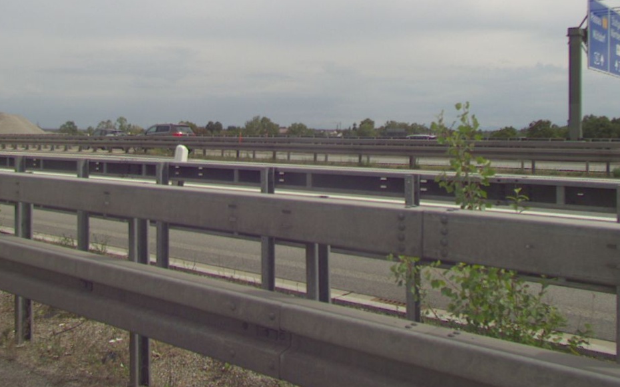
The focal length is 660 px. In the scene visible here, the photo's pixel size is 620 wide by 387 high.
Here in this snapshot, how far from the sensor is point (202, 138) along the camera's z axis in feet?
93.4

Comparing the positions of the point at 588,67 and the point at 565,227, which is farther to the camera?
the point at 588,67

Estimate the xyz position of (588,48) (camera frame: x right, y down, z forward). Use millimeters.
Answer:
(15686, -8015, 38648)

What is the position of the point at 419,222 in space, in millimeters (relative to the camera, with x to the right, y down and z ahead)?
(1611, 401, 10175)

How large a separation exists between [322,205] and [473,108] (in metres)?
8.12

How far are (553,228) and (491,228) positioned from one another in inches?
31.6

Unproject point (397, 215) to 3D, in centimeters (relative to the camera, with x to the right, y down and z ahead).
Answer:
(134, 32, 1071)

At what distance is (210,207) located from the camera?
11.6 m

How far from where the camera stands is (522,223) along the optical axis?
390 inches

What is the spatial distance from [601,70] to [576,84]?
4107 mm

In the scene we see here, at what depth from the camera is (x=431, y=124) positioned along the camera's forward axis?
396cm

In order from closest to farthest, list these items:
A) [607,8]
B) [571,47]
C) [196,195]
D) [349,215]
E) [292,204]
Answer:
[349,215]
[292,204]
[196,195]
[571,47]
[607,8]

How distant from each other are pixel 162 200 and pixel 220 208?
1.48 metres

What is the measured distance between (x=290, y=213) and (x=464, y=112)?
7033mm

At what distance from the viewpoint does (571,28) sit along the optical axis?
3796cm

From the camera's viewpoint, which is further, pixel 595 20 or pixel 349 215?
pixel 595 20

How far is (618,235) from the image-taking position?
9063mm

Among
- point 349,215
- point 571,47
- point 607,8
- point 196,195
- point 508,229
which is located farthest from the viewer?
point 607,8

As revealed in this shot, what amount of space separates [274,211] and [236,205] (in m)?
0.95

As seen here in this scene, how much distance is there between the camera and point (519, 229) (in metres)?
9.51

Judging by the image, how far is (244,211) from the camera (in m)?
11.2

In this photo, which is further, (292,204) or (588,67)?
(588,67)

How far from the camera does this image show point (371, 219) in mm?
10412
